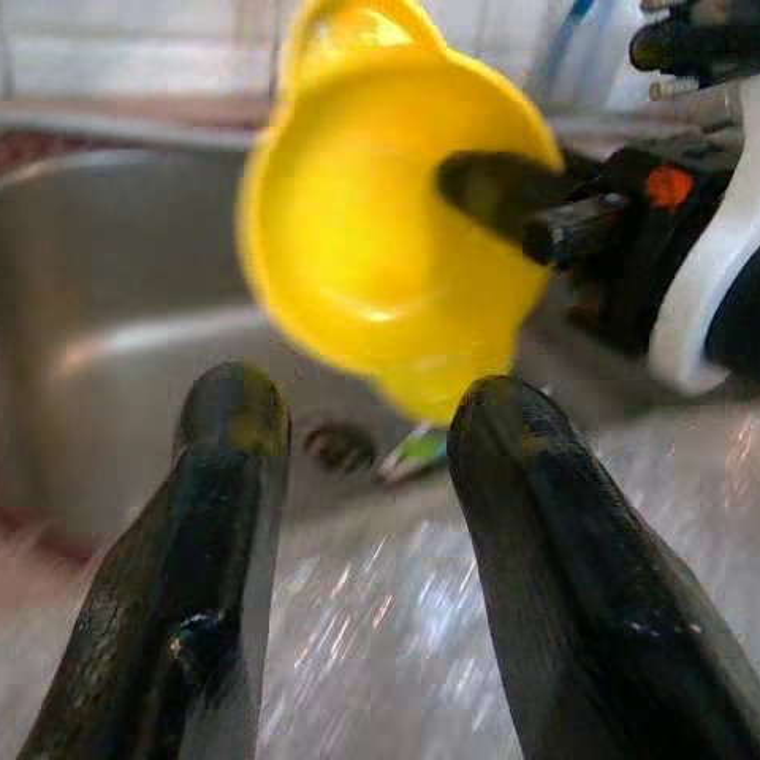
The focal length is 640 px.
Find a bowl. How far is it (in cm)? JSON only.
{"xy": [366, 238], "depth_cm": 24.4}
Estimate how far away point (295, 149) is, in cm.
20.6
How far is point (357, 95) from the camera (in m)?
0.21
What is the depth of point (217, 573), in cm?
6.0
